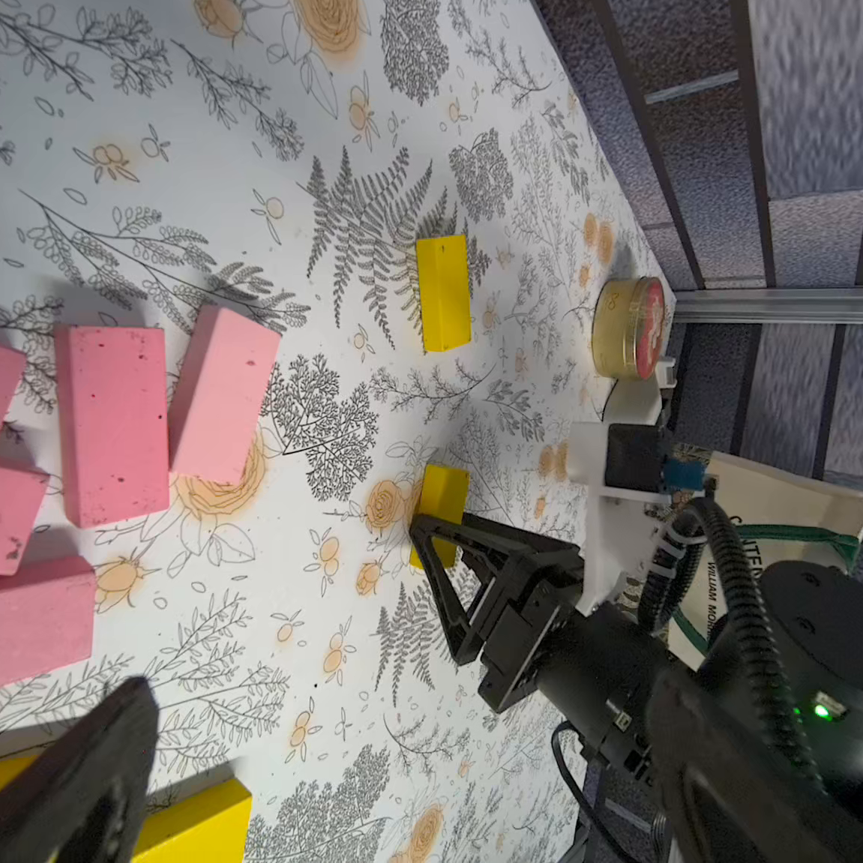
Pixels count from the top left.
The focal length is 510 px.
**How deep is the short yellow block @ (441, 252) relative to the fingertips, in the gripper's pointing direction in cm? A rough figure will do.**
22 centimetres

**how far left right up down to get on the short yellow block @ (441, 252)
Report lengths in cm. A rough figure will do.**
Right: 3 centimetres and up: 3 centimetres

